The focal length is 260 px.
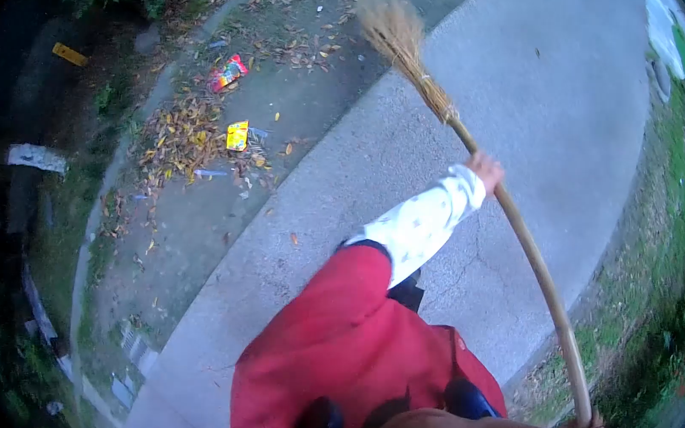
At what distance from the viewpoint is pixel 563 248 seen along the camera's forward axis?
1.25 meters

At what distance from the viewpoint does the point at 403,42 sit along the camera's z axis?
815mm

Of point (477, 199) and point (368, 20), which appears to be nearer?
point (477, 199)

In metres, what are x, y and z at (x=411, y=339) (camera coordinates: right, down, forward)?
(0.074, 0.138, 0.257)

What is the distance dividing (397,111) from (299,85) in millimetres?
556

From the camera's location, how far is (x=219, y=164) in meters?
1.35

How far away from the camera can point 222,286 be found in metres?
1.37

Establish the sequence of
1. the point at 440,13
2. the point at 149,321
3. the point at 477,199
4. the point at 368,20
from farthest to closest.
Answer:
the point at 149,321 → the point at 440,13 → the point at 368,20 → the point at 477,199

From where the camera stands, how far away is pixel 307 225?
1.31 meters

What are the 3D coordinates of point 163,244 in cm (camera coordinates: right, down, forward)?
(-122.9, 22.2, 148.3)

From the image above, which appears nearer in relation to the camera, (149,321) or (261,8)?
(261,8)

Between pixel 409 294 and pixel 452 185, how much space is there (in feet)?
3.41

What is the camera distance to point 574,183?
4.032 ft

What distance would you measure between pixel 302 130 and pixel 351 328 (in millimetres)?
1271

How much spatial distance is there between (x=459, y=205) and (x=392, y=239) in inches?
6.20

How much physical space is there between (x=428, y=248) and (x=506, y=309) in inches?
52.60

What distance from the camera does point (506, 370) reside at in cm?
127.7

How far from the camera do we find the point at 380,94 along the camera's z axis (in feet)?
4.20

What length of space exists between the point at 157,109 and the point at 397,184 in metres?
1.60

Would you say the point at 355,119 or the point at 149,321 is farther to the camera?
the point at 149,321

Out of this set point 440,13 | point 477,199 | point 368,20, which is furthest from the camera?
point 440,13

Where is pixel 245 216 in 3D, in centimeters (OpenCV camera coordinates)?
(-54.2, 1.8, 138.7)

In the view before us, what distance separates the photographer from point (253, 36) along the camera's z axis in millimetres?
1278
